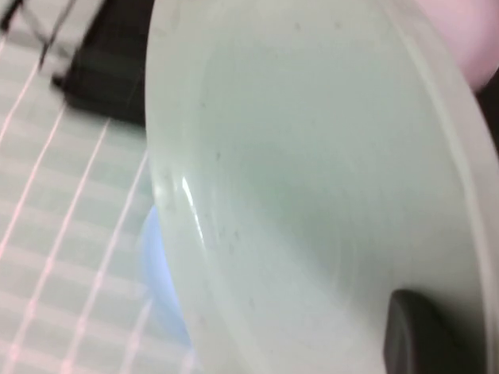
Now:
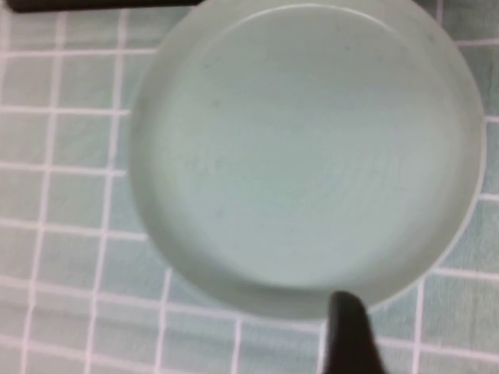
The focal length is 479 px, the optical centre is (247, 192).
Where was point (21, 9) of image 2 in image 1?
[74, 106]
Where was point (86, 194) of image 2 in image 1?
[88, 253]
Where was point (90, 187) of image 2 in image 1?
[93, 248]
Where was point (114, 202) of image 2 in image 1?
[109, 264]
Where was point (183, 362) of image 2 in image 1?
out of view
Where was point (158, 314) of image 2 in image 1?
[120, 355]
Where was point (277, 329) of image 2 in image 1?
out of view
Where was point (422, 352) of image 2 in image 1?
out of view
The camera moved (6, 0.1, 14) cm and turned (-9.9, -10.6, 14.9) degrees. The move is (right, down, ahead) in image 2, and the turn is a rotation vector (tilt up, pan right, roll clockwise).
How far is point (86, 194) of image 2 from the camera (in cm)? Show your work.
In image 1: (88, 253)
Lens distortion: small
With the camera's turn undone = (88, 253) rotated by (9.9, 10.6, -14.9) degrees = (192, 195)
Parallax in x = 192 − 86 = 106 px
Pixels from centre = 192 − 247 = -55 px
Depth = (focal length × move right − pixels from centre × move ahead) / parallax = (479 × 6 − (-55) × 14) / 106 = (2874 − (-770)) / 106 = 3644 / 106 = 34.4 cm
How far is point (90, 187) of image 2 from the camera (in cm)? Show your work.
In image 1: (93, 248)
Lens distortion: small
With the camera's turn undone = (93, 248) rotated by (9.9, 10.6, -14.9) degrees = (195, 190)
Parallax in x = 195 − 90 = 105 px
Pixels from centre = 195 − 247 = -52 px
Depth = (focal length × move right − pixels from centre × move ahead) / parallax = (479 × 6 − (-52) × 14) / 105 = (2874 − (-728)) / 105 = 3602 / 105 = 34.3 cm
